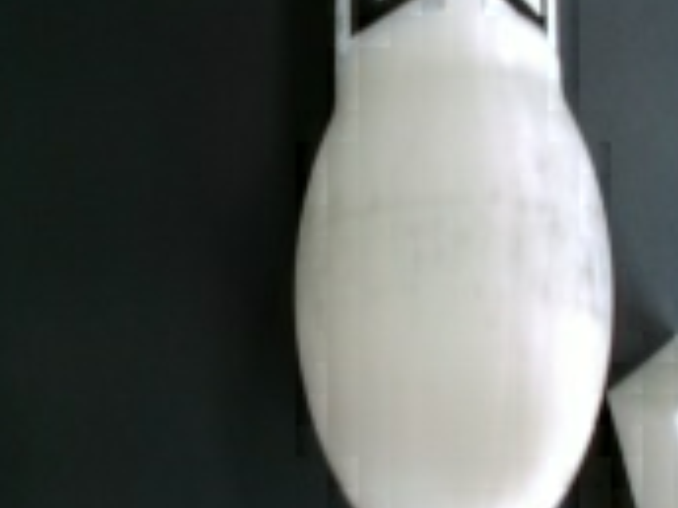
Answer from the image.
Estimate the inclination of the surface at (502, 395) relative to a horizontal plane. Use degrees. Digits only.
25

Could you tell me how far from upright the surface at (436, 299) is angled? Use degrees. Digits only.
74

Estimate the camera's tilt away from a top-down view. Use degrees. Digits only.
4

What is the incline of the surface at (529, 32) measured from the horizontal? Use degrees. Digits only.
45

